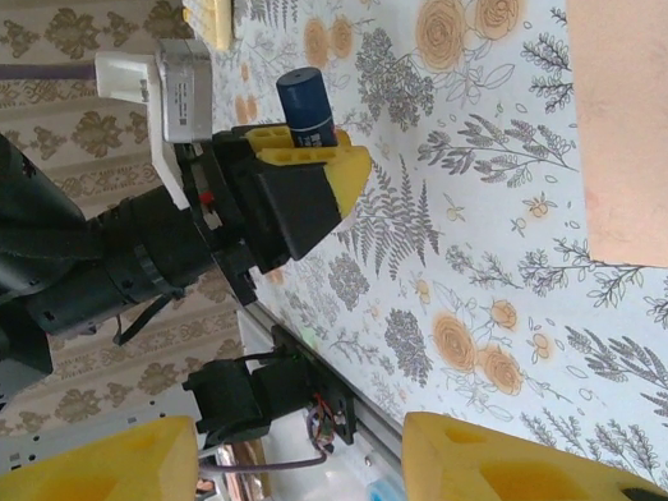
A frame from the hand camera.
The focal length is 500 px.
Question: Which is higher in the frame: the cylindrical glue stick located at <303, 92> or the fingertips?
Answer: The cylindrical glue stick located at <303, 92>.

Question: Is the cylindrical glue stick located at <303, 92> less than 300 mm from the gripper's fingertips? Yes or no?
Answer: Yes.

